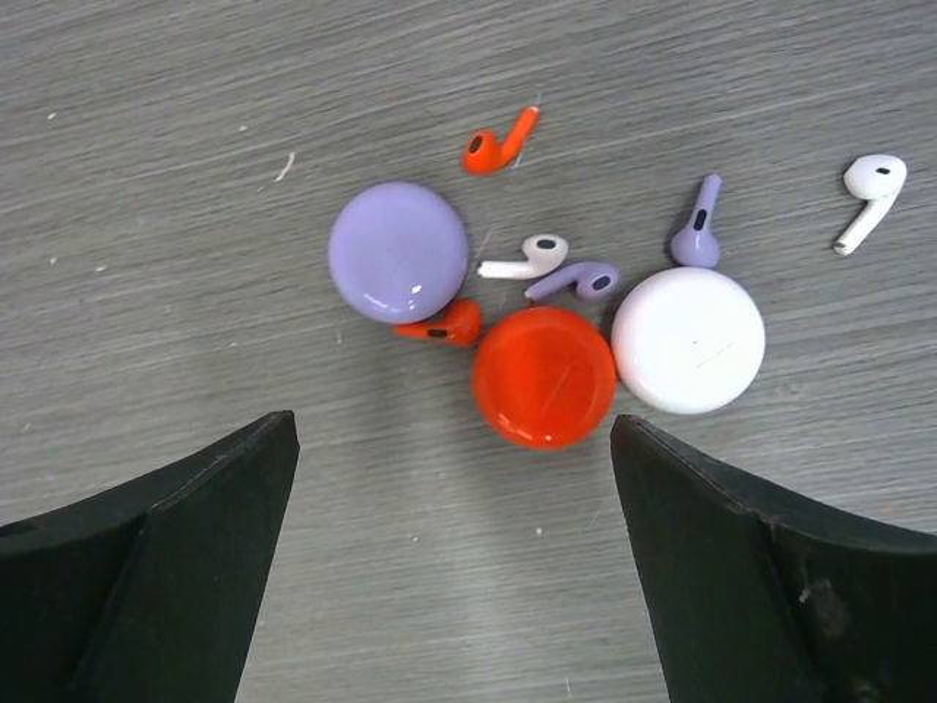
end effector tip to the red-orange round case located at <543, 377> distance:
5 cm
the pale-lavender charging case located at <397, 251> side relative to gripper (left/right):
left
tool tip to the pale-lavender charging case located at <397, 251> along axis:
7 cm
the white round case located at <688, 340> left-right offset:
right: 8 cm
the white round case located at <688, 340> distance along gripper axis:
4 cm
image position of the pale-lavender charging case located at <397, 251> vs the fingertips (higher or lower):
higher
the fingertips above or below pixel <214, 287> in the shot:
below
